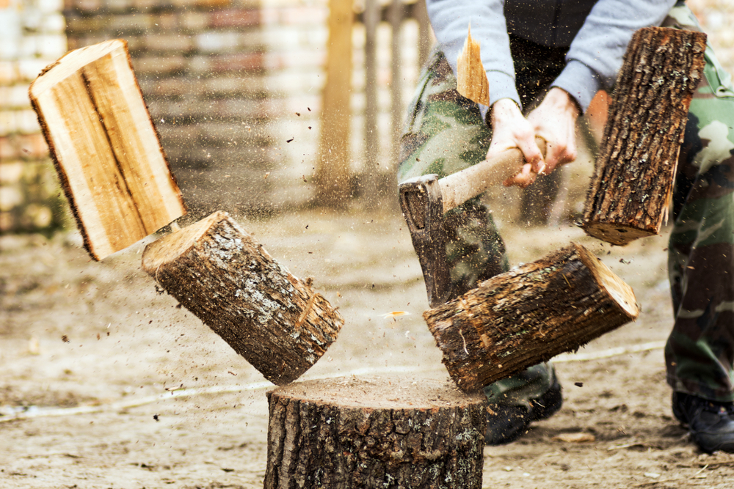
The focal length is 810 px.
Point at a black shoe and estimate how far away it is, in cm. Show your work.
Position in the image: (520, 416)
Edge pixels: (484, 435), (561, 394)
Span in the image = √((561 − 484)² + (435 − 394)²) = 87 px
Real span ≈ 14.9 cm
Distance from the camera = focal length × real span ÷ span in the image = 810 × 14.9 ÷ 87 = 138.7 cm
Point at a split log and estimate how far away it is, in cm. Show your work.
Position in the image: (106, 147)
Edge pixels: (73, 50), (134, 242)
Span in the image = √((134 − 73)² + (242 − 50)²) = 201 px
Real span ≈ 28.2 cm
Distance from the camera = focal length × real span ÷ span in the image = 810 × 28.2 ÷ 201 = 113.6 cm
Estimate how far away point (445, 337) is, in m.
1.144
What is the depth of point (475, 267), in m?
1.374
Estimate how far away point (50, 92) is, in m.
1.108
